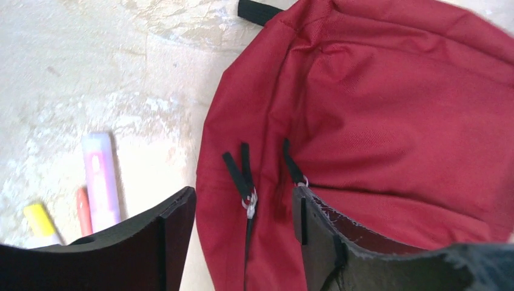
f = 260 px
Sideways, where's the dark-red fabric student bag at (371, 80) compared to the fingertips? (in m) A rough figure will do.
The left/right gap between the gripper fingers and the dark-red fabric student bag at (371, 80) measures 0.11 m to the right.
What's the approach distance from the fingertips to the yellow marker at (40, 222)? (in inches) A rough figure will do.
The approach depth from the fingertips to the yellow marker at (40, 222) is about 1 in.
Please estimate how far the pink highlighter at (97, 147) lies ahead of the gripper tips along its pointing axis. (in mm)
The fingertips would come level with the pink highlighter at (97, 147) after a forward move of 76 mm.
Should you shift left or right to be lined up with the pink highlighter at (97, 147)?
To bring the tool in line with the pink highlighter at (97, 147), nudge it left.
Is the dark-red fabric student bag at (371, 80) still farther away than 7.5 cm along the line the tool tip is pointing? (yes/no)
yes
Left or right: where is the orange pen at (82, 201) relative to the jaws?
The lateral correction needed for the orange pen at (82, 201) is to the left.
